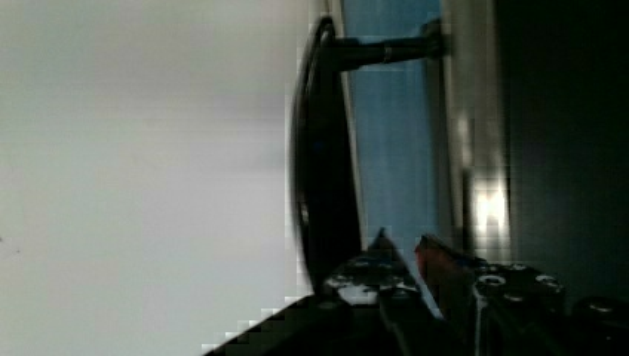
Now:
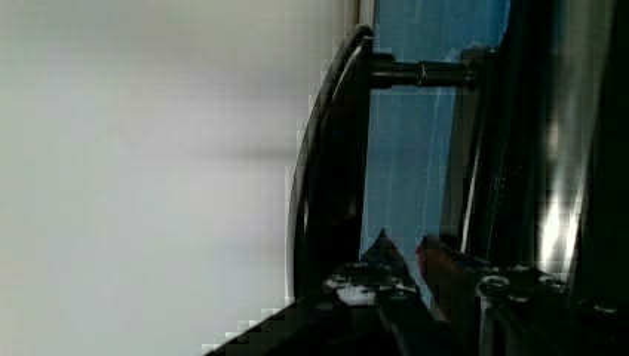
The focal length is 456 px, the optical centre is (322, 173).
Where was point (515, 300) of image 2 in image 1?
on the gripper
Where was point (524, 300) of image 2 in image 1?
on the gripper
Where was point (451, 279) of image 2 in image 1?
on the gripper
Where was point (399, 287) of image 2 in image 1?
on the gripper
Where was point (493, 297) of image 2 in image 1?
on the gripper
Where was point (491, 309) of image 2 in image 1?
on the gripper
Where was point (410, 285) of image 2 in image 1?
on the gripper
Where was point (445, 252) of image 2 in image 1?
on the gripper
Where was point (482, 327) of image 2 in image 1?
on the gripper
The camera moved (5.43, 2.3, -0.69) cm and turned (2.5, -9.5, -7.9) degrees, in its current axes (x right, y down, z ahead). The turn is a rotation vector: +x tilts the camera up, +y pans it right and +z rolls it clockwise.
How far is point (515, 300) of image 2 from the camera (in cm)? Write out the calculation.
Same point in image 1: it moves with the camera, so can't triangulate
Estimated depth ~ 11.1 cm
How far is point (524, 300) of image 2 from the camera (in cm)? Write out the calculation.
Same point in image 1: it moves with the camera, so can't triangulate
Estimated depth ~ 10.7 cm
